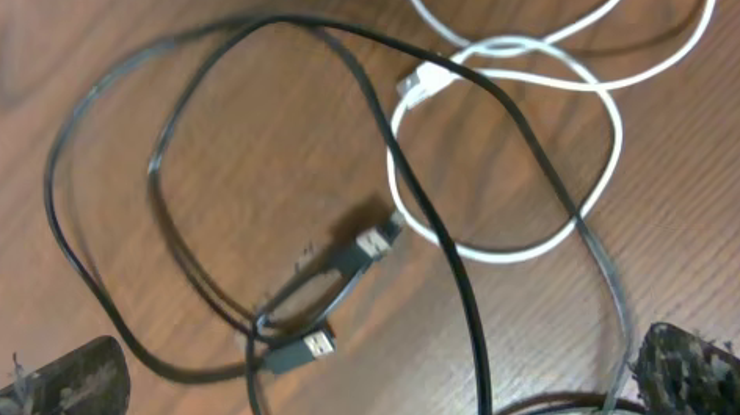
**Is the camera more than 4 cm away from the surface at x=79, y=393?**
yep

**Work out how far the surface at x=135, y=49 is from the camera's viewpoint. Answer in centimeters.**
Its depth is about 28.8 cm.

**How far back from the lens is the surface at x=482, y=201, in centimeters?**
Roughly 24.7 cm.

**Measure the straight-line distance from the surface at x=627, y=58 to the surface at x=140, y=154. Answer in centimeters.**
My estimate is 25.9 cm.

